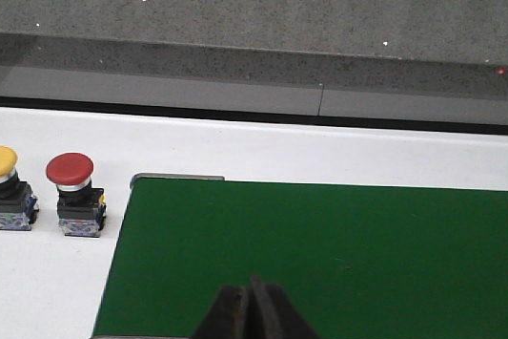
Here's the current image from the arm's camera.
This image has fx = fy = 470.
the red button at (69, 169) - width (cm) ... 4
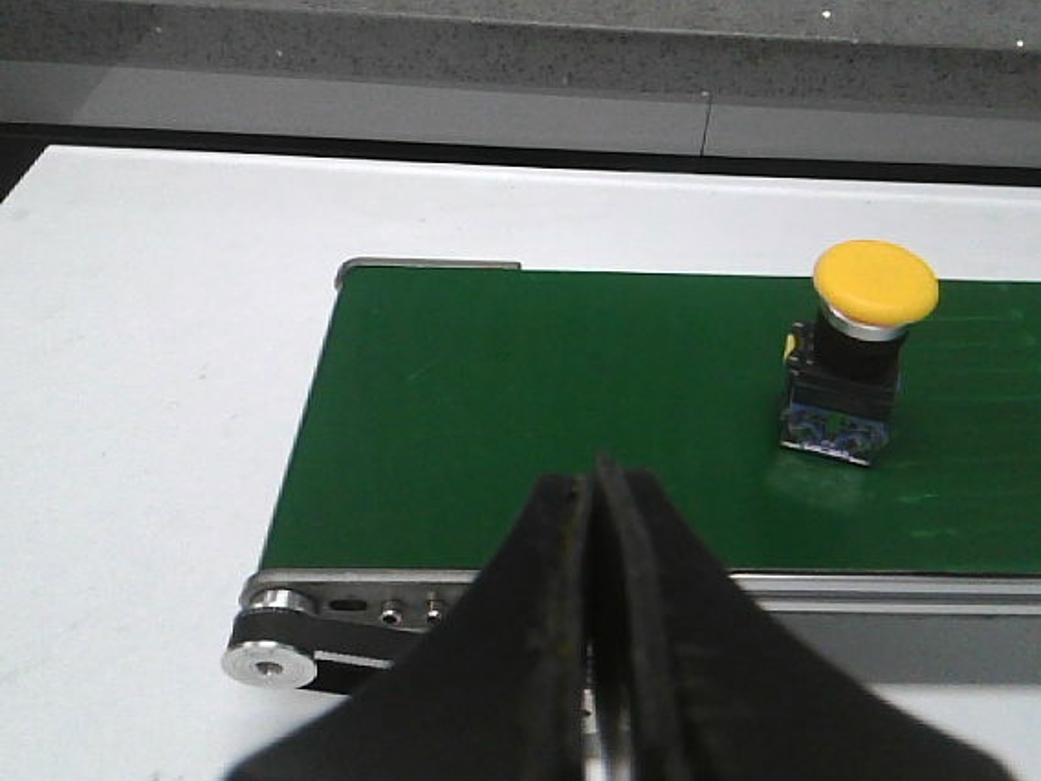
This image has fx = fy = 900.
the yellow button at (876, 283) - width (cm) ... 4
